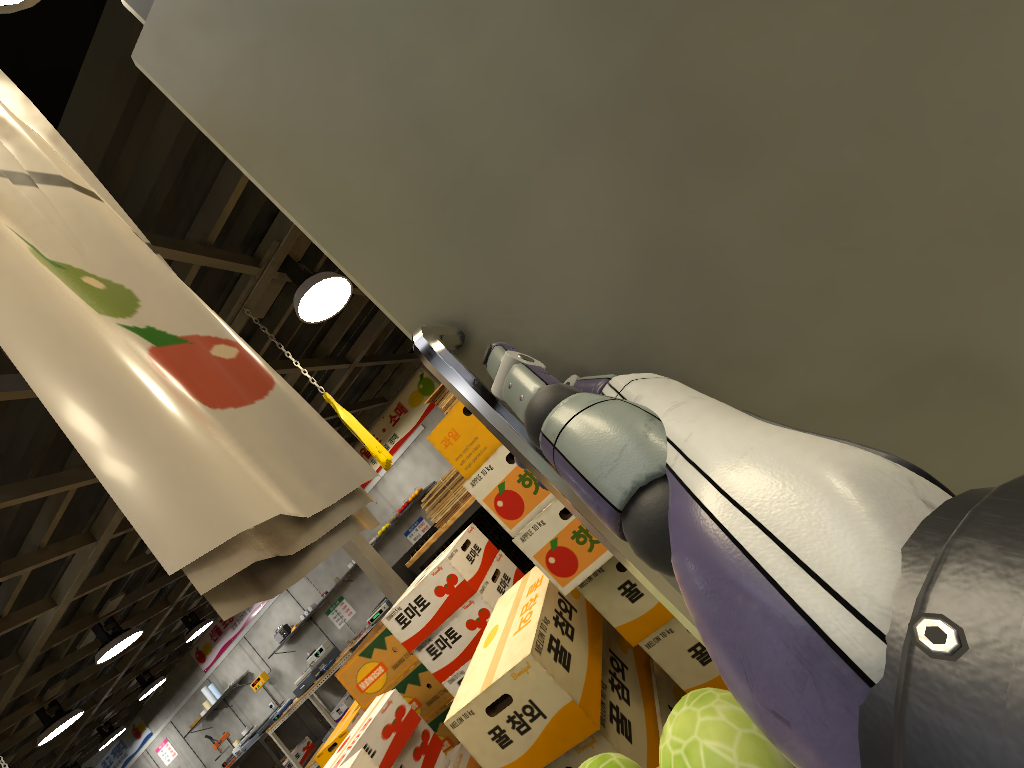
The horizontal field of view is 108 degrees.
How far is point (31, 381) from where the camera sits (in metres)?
0.10

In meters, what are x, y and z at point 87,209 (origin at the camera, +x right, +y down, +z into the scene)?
(-0.211, -0.087, 0.186)

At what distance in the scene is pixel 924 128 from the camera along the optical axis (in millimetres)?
157

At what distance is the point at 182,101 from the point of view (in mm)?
255

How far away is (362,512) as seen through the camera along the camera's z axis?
206 mm

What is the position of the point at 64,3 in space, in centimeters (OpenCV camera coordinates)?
(-527.6, -448.6, 441.0)

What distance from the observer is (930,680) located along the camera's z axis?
0.113ft

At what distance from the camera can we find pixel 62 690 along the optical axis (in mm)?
3523

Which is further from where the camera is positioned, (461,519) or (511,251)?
(461,519)

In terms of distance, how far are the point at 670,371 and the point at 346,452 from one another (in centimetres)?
17.0

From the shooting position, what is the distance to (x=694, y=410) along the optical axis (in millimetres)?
86

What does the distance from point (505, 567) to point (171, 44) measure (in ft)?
5.55

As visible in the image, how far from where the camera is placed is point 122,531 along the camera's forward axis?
2.40 metres

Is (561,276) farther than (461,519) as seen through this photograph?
No

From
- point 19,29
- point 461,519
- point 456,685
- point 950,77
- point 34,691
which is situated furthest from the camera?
point 19,29

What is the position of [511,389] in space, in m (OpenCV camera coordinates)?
(0.000, 0.002, 0.132)

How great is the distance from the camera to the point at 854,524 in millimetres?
48

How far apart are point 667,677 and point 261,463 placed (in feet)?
4.45

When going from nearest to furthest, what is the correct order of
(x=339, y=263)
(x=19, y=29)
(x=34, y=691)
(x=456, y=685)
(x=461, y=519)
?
(x=339, y=263) < (x=456, y=685) < (x=461, y=519) < (x=34, y=691) < (x=19, y=29)

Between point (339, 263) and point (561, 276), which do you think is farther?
point (339, 263)

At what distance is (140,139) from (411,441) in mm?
3500

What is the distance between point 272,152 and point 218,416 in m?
0.19

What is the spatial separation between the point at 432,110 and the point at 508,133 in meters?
0.05
